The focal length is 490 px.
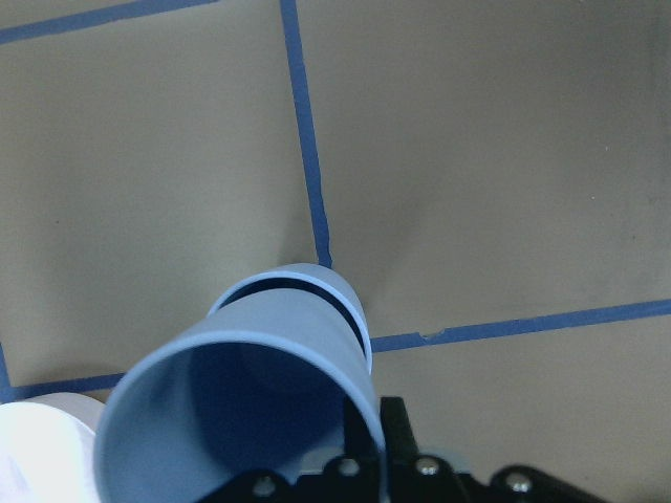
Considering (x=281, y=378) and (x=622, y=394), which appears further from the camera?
(x=622, y=394)

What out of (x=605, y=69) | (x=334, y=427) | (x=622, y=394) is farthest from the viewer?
(x=622, y=394)

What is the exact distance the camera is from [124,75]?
1.029ft

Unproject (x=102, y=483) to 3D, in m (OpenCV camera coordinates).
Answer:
(-0.063, 0.062, 0.130)

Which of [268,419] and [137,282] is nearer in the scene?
[268,419]

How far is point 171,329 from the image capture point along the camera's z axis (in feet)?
1.083

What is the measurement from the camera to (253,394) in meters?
0.222

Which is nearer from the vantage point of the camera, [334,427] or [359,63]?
[334,427]

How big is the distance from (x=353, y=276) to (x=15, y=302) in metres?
0.235

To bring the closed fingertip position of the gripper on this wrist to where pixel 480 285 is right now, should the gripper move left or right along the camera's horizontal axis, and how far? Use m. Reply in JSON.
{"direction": "right", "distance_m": 0.080}

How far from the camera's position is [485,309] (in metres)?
0.316

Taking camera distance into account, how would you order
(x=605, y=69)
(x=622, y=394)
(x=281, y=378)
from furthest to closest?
(x=622, y=394), (x=605, y=69), (x=281, y=378)

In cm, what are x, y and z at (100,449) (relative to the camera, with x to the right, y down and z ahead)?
(-6.4, 5.3, 13.1)

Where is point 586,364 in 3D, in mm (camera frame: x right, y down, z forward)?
(161, 73, 315)

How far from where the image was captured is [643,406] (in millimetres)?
316

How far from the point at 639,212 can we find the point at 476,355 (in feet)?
0.444

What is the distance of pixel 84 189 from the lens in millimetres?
323

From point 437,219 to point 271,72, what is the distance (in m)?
0.141

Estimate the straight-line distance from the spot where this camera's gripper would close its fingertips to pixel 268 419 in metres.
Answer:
0.067

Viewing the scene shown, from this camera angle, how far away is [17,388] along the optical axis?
1.124 feet

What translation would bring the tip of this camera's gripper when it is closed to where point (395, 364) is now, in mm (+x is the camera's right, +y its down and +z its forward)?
(27, 17, 163)

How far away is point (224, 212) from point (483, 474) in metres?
0.246

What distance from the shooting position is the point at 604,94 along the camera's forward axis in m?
0.297

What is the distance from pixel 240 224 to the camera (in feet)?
1.049

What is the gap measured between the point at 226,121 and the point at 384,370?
19.2 cm

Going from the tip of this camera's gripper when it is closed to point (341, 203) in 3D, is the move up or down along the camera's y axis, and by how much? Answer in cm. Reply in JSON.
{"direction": "up", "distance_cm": 8.8}

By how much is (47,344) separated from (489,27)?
0.358 m
